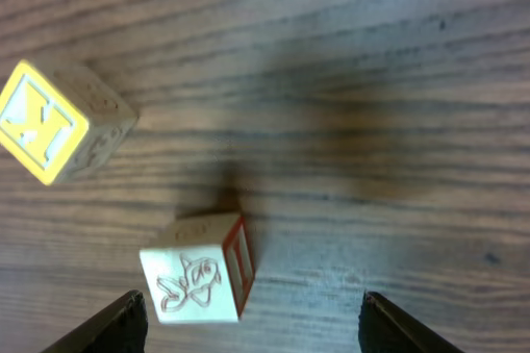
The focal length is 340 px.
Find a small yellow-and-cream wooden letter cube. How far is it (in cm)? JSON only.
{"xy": [60, 121], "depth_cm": 10.6}
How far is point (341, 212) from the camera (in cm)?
12.7
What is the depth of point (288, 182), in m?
0.128
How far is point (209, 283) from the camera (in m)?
0.112
